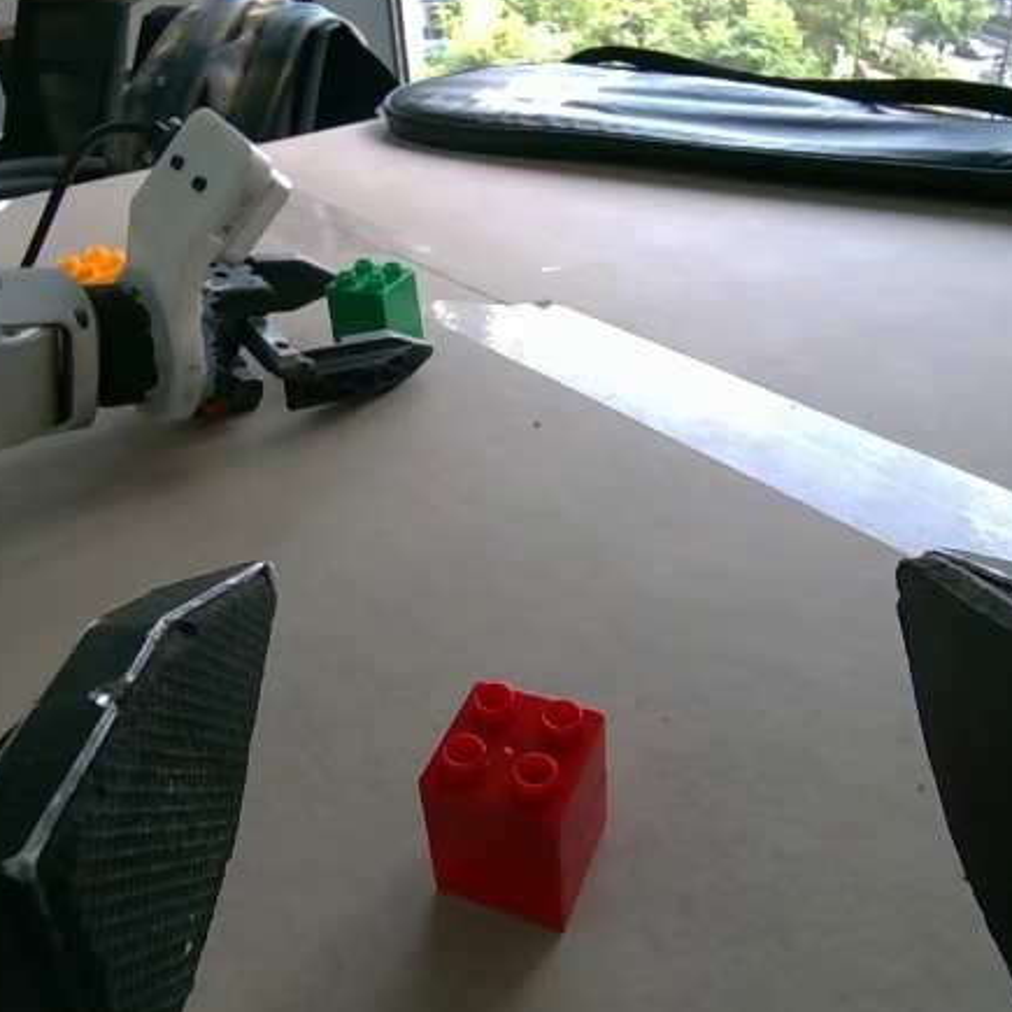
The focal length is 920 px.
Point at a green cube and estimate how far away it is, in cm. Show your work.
Pixel: (375, 294)
Edge pixels: (328, 299), (417, 297)
Span in pixels = sqrt((417 - 328)^2 + (299 - 297)^2) = 89 px
Actual span ≈ 4.0 cm
Depth = focal length * actual span / span in pixels = 920 * 4.0 / 89 = 41.3 cm
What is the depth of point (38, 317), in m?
0.313
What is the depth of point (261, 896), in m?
0.205
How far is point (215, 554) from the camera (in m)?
0.310
